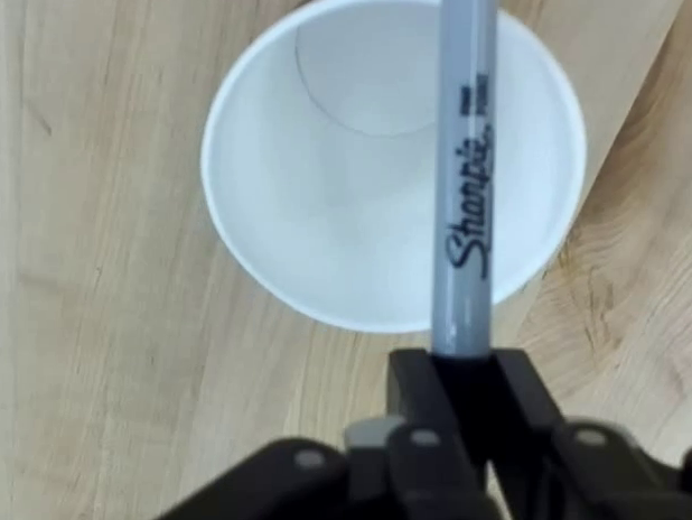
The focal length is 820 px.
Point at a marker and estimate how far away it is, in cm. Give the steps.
Pixel: (460, 33)
Edge pixels: (437, 136), (492, 138)
Size in pixels = √((492 − 437)² + (138 − 136)²) = 55 px
Physical size ≈ 1.0 cm
Distance = focal length × physical size / size in pixels = 820 × 1.0 / 55 = 14.9 cm
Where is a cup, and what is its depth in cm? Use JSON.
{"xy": [321, 128], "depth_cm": 28.8}
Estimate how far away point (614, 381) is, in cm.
36.2
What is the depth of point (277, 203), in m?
0.231
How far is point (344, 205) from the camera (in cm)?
26.1
